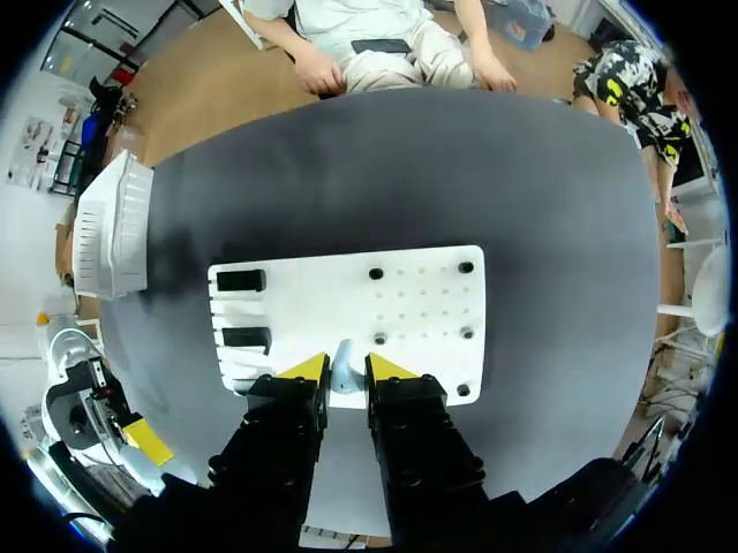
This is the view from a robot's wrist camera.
Operator: From the board at (427,300), how far is the spot at pixel (482,120)?
Robot: Looks like 20.3cm.
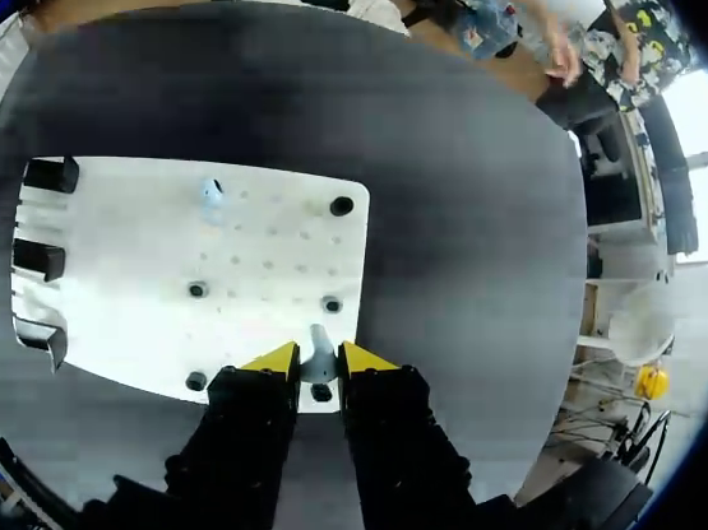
Operator: From the spot at pixel (288,92), how far is the spot at pixel (495,176)?
Robot: Looks like 19.8cm.
